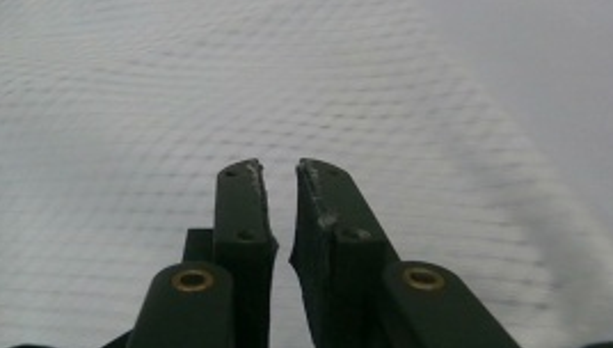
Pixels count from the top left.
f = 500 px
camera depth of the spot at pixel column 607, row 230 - 148 millimetres
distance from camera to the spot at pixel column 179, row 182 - 170 millimetres
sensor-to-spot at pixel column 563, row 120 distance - 165 millimetres
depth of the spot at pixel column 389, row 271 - 73 millimetres
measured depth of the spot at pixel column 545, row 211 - 152 millimetres
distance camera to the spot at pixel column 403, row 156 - 166 millimetres
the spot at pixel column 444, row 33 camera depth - 187 millimetres
